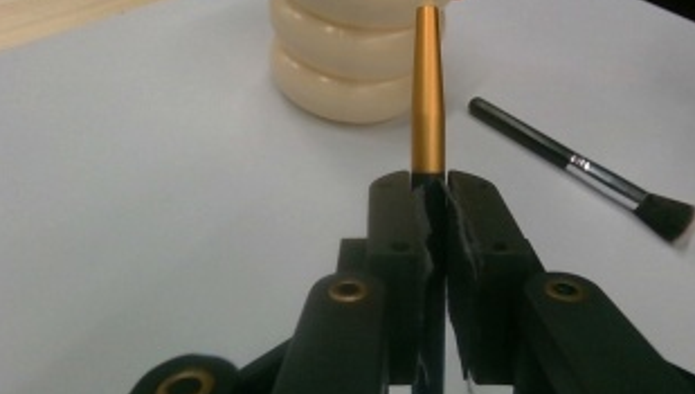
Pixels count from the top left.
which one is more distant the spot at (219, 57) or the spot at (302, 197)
the spot at (219, 57)

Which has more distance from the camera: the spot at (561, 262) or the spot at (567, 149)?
the spot at (567, 149)

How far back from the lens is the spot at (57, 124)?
about 27.0 cm

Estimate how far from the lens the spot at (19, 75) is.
about 29.1 cm

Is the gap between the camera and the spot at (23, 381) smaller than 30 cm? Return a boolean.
true

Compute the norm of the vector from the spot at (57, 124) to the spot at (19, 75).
about 5.1 cm

